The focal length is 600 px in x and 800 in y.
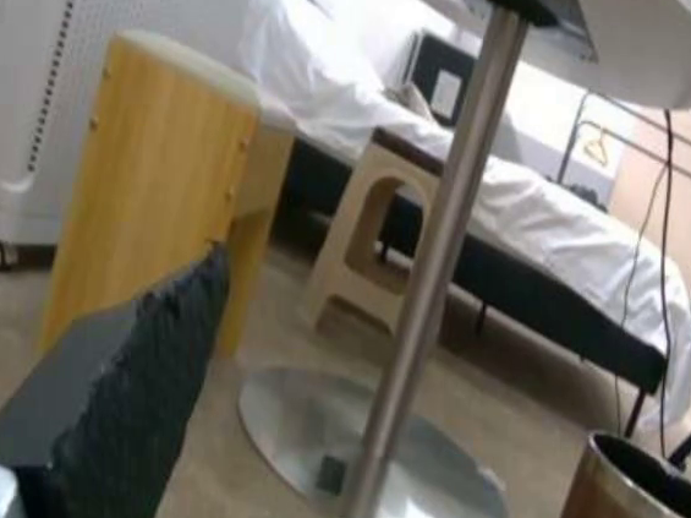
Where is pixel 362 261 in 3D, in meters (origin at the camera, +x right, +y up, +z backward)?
(0.056, -0.005, -1.756)

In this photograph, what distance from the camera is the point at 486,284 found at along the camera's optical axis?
196.7cm

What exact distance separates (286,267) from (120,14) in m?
0.96

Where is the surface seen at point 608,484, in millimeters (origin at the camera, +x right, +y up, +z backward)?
(308, -199, -659)

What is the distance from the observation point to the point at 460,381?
176.7 centimetres

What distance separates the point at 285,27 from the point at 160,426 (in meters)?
2.23

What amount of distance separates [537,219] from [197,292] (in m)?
1.91

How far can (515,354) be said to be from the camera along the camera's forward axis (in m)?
2.38

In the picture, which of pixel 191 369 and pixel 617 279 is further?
pixel 617 279

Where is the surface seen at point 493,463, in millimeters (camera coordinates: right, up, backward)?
(340, -351, -1324)

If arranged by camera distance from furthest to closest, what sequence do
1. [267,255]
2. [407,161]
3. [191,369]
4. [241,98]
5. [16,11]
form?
[267,255] → [407,161] → [16,11] → [241,98] → [191,369]

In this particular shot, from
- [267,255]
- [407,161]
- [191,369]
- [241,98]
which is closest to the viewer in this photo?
[191,369]

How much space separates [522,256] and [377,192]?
0.56m

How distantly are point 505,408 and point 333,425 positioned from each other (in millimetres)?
746

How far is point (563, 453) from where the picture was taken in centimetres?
156.6

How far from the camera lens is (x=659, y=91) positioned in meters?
0.97

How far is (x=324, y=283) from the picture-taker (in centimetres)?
167.2

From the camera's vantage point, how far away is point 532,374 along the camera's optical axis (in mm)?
2206

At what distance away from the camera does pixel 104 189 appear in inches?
36.90

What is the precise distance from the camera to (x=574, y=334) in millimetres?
1839

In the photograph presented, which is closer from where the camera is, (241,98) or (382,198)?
(241,98)

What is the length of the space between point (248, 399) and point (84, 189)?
378 millimetres
